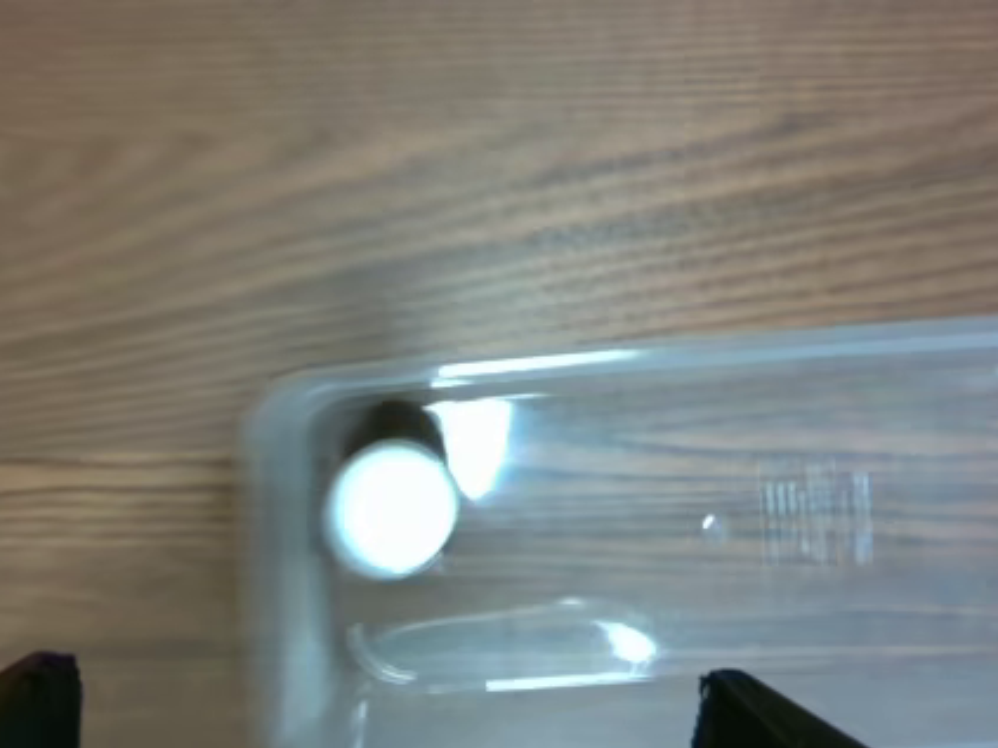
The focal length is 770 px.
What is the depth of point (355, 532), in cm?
17.9
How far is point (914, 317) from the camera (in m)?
0.293
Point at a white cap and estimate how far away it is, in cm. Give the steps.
Pixel: (395, 503)
Opposite edges: (359, 573), (422, 446)
Apparent size = sqrt((422 - 359)^2 + (573 - 446)^2) = 142 px
True size ≈ 3.3 cm
Distance = focal length * true size / apparent size = 770 * 3.3 / 142 = 17.9 cm
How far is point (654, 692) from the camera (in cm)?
29.6
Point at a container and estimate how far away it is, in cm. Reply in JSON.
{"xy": [815, 508], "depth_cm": 29.4}
